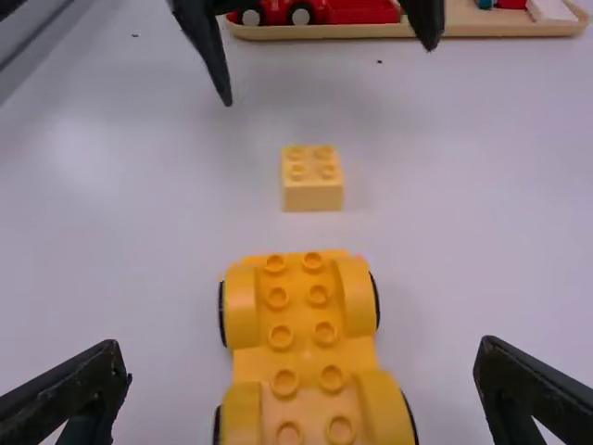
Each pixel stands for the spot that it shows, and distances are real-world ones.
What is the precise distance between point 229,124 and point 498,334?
0.21 m

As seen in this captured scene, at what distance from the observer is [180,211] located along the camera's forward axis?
0.20 metres

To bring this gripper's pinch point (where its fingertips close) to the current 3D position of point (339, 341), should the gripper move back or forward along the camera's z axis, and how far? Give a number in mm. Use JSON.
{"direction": "forward", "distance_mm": 36}

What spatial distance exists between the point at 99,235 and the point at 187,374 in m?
0.09

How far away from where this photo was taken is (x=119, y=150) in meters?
0.24

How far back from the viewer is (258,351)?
129mm

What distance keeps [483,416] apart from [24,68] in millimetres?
407

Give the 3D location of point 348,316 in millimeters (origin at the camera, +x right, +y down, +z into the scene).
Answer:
(19, 33, 132)

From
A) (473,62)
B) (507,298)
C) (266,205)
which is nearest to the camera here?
(507,298)

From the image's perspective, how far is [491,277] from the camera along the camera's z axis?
0.17m

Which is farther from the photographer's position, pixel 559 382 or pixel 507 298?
pixel 507 298

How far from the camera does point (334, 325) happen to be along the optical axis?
0.13 m

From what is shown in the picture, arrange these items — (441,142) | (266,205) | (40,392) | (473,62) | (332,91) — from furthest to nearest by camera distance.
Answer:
(473,62) > (332,91) > (441,142) > (266,205) > (40,392)

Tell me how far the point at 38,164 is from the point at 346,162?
0.640 ft

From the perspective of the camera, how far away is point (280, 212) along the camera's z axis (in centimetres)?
20.1

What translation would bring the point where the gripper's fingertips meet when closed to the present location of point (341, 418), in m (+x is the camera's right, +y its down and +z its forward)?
(0.013, 0.025, 0.018)

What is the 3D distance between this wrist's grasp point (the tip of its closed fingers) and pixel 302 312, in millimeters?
44

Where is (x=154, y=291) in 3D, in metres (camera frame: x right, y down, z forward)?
(-0.066, 0.030, 0.168)

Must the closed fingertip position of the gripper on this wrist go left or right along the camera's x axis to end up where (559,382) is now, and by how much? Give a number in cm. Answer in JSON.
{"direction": "right", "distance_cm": 4.8}

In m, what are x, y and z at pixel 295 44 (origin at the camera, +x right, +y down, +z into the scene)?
(-0.002, -0.175, 0.347)

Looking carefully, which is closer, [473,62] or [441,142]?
[441,142]

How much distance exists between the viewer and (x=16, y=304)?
0.16m

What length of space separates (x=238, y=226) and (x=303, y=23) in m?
0.25

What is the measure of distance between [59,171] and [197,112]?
0.326 feet

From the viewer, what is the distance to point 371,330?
13.3 centimetres

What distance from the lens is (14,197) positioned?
20.8 centimetres
